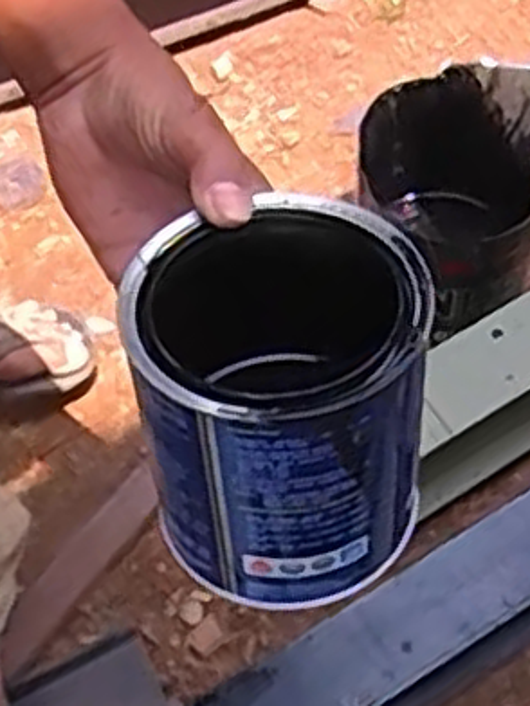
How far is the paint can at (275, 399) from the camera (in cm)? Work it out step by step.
Edges: (275, 192), (275, 610)
True span ~ 16.2 cm
Apparent span = 610 - 192 = 418 px
Focal length ~ 1130 px
Distance = focal length * true span / apparent span = 1130 * 16.2 / 418 = 43.8 cm
